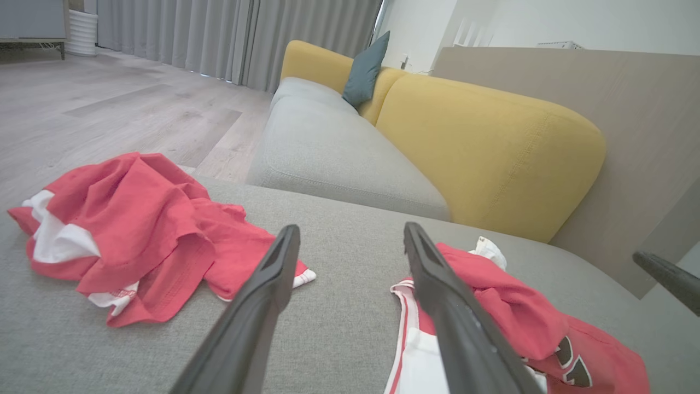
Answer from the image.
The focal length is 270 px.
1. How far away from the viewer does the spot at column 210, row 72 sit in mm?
Approx. 3161 mm
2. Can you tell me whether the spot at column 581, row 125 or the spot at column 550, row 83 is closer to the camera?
The spot at column 581, row 125
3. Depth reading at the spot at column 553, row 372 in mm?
Approx. 232 mm
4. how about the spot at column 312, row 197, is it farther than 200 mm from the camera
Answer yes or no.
Yes
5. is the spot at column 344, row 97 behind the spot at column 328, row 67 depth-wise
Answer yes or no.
No
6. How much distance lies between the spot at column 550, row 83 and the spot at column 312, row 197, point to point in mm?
Approx. 1010 mm
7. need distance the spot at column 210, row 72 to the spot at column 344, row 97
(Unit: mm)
Approx. 2162 mm
